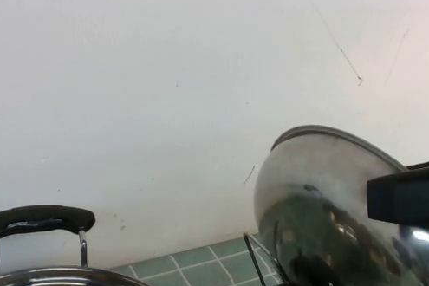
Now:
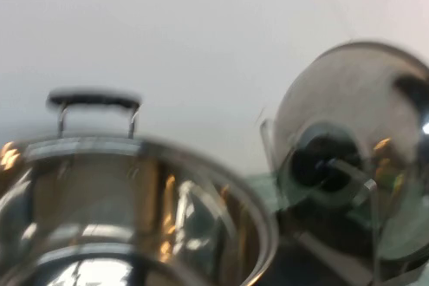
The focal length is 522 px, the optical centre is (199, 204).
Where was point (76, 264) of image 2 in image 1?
out of view
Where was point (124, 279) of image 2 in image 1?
out of view
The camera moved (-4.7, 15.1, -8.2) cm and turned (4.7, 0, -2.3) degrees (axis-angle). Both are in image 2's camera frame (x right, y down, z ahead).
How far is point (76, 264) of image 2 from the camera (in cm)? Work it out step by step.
In image 1: out of view, so can't triangulate
Depth by eye ≈ 49.2 cm
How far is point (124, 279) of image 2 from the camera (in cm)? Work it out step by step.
In image 1: out of view, so can't triangulate
Depth by eye ≈ 49.4 cm
